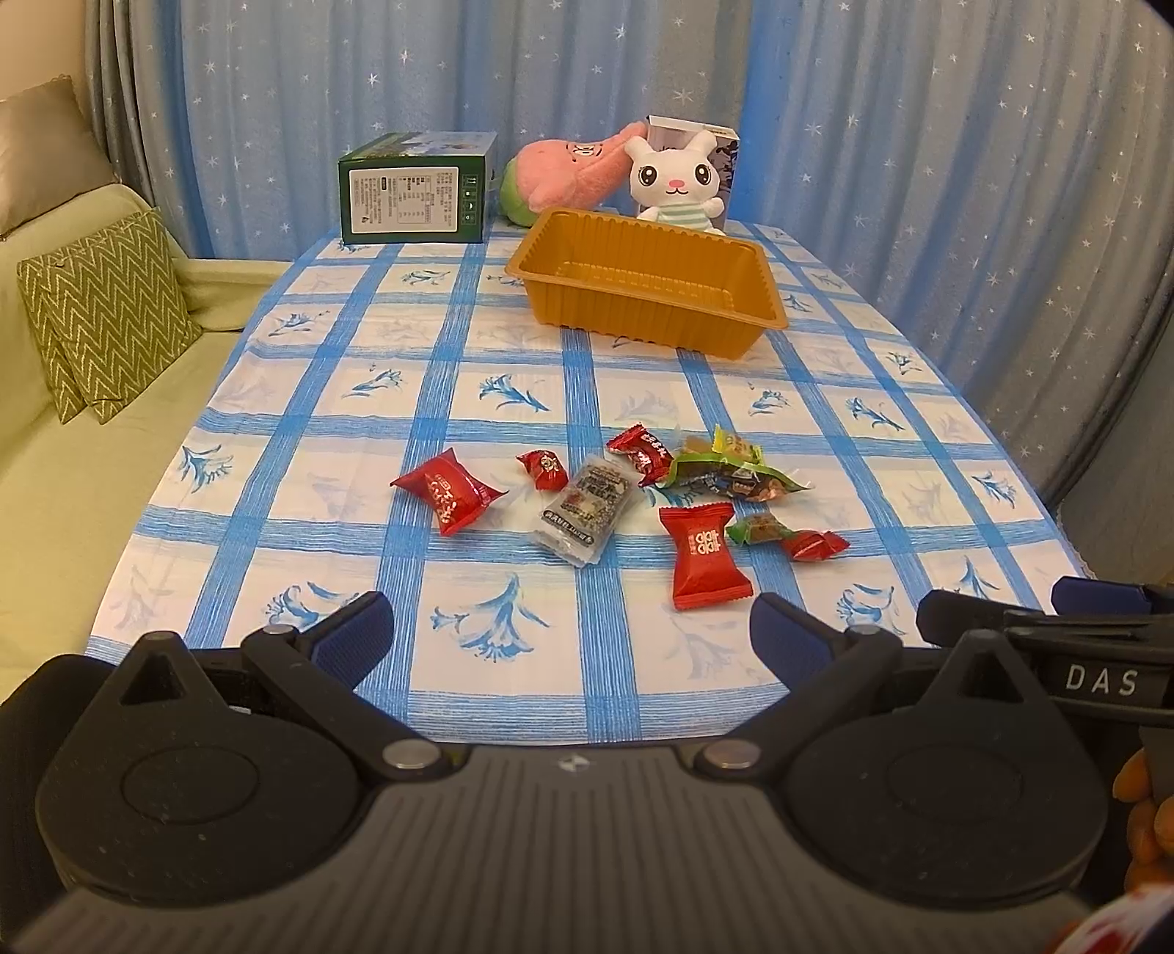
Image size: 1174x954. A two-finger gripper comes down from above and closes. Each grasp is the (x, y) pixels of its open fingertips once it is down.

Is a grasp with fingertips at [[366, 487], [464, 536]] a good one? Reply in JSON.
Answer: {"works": false, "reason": "slips"}

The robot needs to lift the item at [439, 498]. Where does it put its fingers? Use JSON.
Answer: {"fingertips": [[389, 482], [500, 525]]}

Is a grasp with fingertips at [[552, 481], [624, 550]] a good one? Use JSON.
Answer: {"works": false, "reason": "blocked"}

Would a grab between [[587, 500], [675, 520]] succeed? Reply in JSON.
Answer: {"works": false, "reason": "finger_hits_object"}

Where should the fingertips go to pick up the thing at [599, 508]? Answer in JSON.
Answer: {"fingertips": [[547, 498], [631, 531]]}

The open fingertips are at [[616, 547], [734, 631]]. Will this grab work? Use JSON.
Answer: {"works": false, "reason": "slips"}

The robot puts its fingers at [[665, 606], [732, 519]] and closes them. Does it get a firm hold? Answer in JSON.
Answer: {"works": false, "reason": "slips"}

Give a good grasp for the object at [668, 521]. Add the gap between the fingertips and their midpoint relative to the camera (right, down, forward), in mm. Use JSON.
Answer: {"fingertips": [[646, 520], [759, 600]], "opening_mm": 90, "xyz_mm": [81, 59, 334]}

